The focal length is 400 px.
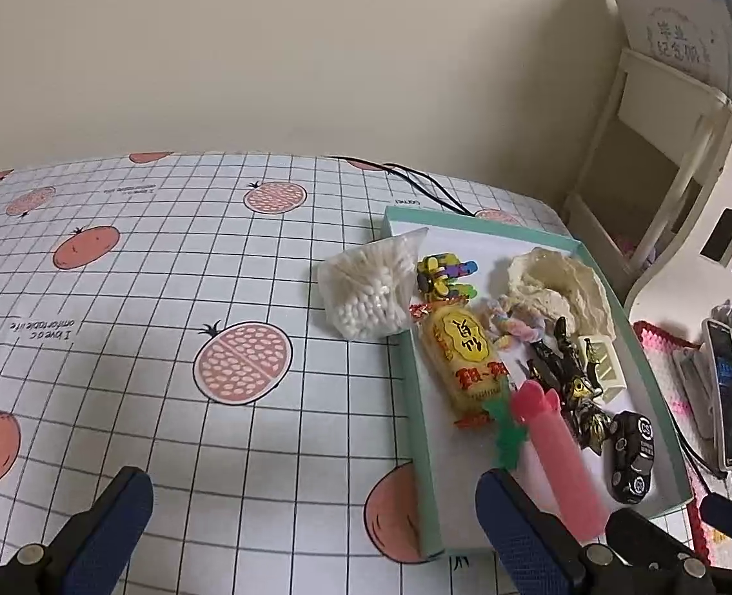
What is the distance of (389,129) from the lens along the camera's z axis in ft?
1.643

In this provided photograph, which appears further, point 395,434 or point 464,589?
point 395,434

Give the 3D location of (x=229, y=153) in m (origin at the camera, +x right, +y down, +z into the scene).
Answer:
(-0.158, -0.179, 0.438)

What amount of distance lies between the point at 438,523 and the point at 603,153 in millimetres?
615

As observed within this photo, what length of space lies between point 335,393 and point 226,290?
11.3 cm

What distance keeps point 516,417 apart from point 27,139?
0.675 m

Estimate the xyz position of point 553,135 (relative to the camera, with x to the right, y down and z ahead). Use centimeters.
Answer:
(28.8, -25.2, 52.0)

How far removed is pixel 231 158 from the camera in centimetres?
42.9

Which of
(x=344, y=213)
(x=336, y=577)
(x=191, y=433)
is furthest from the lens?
(x=344, y=213)

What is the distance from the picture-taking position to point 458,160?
535mm

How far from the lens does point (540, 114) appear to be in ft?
1.630

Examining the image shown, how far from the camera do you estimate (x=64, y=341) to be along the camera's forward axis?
0.219 m

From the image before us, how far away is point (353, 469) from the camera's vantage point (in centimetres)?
20.3

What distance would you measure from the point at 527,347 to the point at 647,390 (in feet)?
0.425

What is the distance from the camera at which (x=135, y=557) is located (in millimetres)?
139

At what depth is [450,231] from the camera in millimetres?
370

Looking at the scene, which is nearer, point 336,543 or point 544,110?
point 336,543

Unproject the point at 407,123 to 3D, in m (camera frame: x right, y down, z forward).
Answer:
(0.061, -0.233, 0.494)

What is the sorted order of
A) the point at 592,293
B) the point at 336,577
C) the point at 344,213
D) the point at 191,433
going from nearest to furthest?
the point at 336,577, the point at 191,433, the point at 592,293, the point at 344,213

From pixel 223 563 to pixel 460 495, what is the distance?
0.133m

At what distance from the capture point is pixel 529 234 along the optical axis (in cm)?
38.1

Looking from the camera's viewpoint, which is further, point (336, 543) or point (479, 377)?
point (479, 377)

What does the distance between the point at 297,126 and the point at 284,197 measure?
184mm
